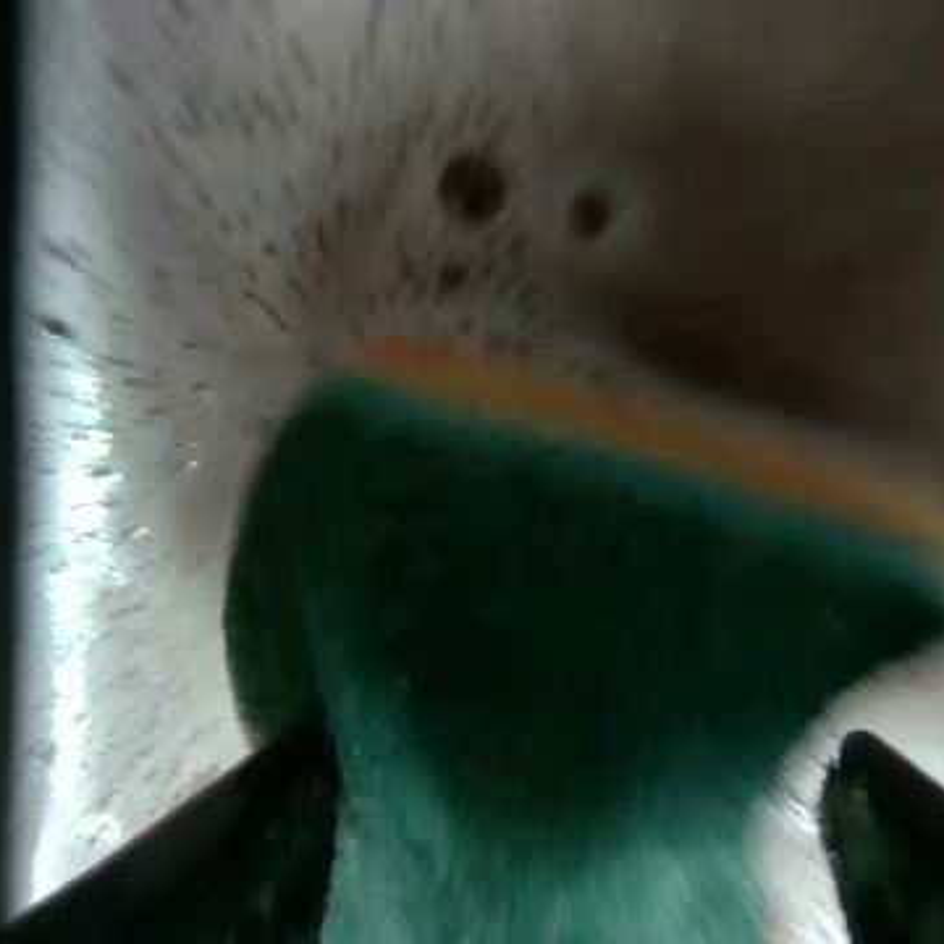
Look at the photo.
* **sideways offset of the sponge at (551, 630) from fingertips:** left: 0.002 m
